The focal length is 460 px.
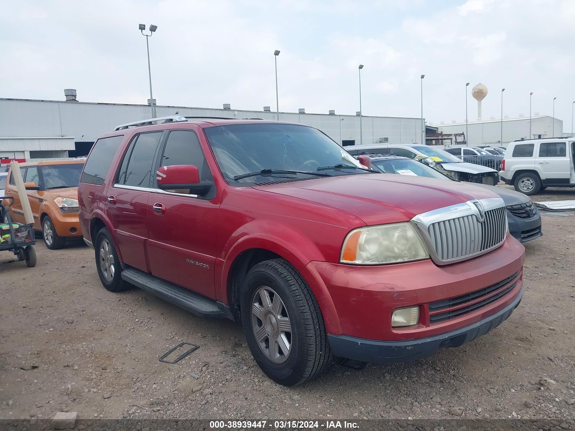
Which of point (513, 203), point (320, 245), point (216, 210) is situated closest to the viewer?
point (320, 245)

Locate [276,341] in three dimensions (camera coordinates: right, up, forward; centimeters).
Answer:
(-8, -86, 314)

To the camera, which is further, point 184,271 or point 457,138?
point 457,138

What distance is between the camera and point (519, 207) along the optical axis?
21.5ft

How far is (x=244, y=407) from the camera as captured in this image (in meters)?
2.95

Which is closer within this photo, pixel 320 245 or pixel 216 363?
pixel 320 245

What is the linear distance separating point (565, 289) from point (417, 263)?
11.0 ft

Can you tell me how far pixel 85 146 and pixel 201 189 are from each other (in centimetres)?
3778

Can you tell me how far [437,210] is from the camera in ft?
9.34

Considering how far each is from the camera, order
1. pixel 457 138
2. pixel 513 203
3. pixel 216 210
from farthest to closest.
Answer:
pixel 457 138
pixel 513 203
pixel 216 210

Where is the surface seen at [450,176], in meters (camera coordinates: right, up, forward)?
(3.19, 0.76, 8.97)

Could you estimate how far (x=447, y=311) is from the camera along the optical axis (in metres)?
2.71

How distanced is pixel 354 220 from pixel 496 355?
5.83ft

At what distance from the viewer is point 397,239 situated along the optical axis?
2.73 m

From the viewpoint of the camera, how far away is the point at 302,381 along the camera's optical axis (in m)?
3.00

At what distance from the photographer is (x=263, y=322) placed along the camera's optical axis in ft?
10.5

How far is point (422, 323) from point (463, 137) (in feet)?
207

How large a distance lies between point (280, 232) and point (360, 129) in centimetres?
5076

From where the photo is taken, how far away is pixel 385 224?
2738 mm

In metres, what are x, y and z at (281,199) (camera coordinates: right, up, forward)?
(-0.04, 0.11, 3.13)

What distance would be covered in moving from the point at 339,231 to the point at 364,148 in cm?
1166

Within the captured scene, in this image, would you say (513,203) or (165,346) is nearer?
(165,346)

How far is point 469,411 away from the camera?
280 cm
